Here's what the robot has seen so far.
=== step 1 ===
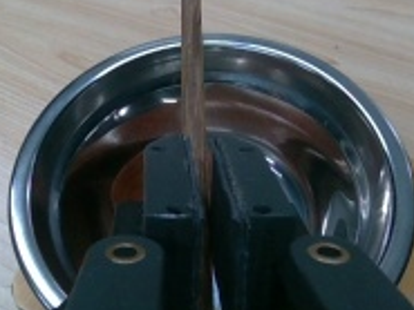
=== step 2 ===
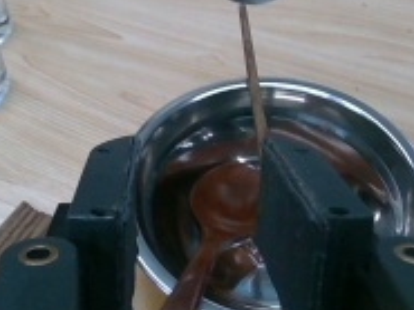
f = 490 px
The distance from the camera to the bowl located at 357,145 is 246 millimeters.
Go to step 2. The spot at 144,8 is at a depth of 391 millimeters.
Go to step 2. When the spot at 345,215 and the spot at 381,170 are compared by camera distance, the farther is the spot at 381,170.
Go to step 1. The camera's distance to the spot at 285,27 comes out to 282 millimeters.
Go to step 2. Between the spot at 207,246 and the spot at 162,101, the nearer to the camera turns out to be the spot at 207,246.
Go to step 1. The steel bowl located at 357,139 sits 184 millimeters from the camera.
